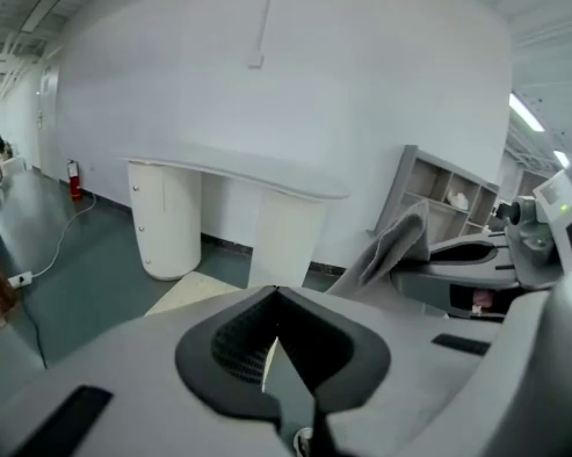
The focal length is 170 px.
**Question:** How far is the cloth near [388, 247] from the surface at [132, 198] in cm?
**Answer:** Approximately 104.9 cm

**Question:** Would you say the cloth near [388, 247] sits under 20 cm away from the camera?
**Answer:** Yes

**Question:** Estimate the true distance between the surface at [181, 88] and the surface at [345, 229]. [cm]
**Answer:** Approximately 153.1 cm

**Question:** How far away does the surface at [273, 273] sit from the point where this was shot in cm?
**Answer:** Approximately 77.9 cm

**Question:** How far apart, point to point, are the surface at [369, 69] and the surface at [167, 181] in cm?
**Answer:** Approximately 127.8 cm

